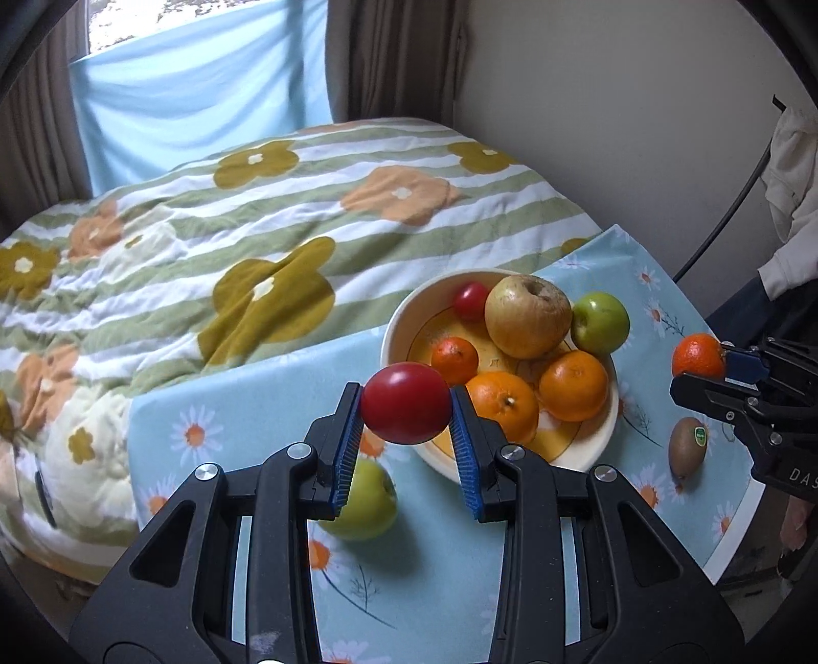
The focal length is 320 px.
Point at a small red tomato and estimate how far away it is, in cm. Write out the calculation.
Location: (407, 400)
Edge pixels: (360, 403), (451, 403)
Span in the image = 451 - 360 = 91 px
Real span ≈ 3.2 cm
Depth = focal length * real span / span in the image = 320 * 3.2 / 91 = 11.3 cm
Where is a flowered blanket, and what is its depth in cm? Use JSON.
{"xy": [262, 250], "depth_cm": 59.0}
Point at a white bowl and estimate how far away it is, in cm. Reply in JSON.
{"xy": [430, 298], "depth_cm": 27.2}
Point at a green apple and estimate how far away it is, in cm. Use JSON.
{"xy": [367, 515], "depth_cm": 14.8}
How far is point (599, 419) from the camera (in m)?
0.210
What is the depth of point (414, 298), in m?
0.259
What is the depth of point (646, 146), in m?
0.601
